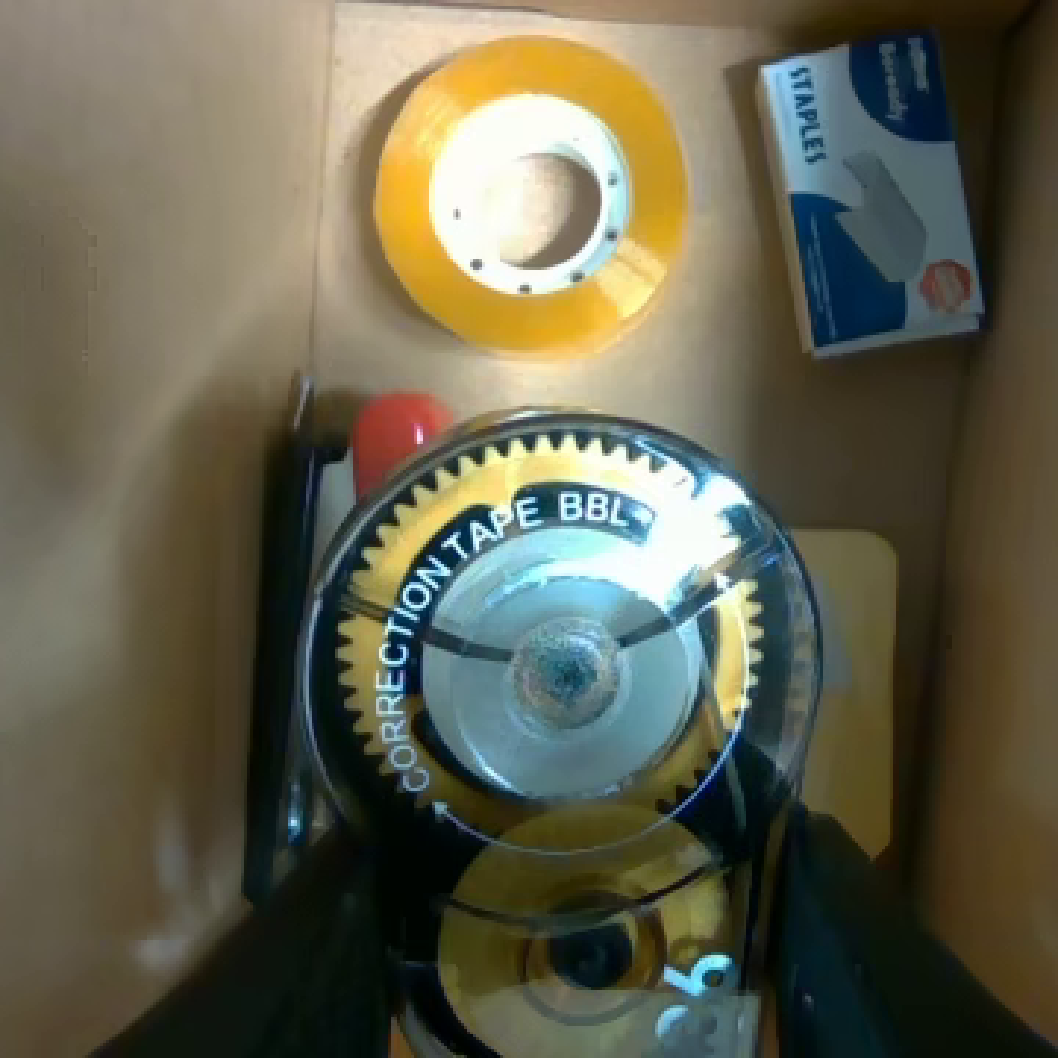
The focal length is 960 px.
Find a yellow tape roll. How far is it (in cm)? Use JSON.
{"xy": [533, 98], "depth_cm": 16.8}
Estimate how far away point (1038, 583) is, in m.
0.144
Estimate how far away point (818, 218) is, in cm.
16.7
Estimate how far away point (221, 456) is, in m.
0.160
